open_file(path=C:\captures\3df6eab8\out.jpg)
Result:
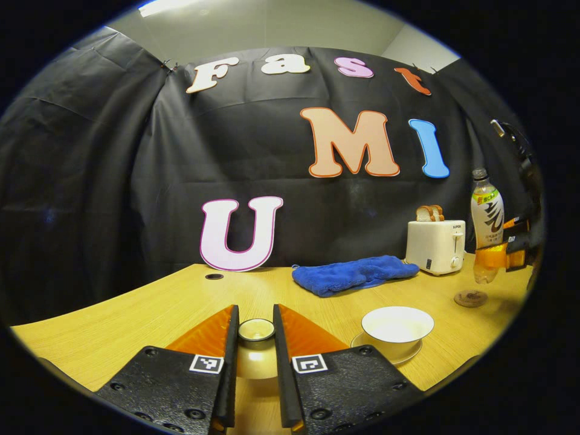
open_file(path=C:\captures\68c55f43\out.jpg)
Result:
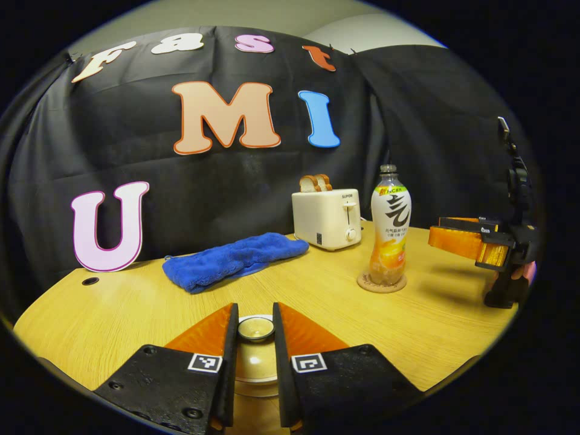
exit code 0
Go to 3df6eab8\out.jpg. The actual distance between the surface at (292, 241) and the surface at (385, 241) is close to 356 mm.
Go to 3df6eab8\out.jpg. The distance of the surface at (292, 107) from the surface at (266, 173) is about 337 mm.
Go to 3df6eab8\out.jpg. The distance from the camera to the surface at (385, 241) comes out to 663 mm.
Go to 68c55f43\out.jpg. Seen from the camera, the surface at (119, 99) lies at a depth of 337 mm.
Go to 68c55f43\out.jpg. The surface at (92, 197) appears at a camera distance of 357 mm.
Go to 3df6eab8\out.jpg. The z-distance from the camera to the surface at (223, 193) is 672 mm.
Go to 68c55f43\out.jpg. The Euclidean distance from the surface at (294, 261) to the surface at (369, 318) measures 252 mm.
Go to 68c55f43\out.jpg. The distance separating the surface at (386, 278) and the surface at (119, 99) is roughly 906 mm.
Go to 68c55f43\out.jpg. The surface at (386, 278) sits 250 mm from the camera.
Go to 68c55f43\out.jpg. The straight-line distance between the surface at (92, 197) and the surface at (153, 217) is 236 mm.
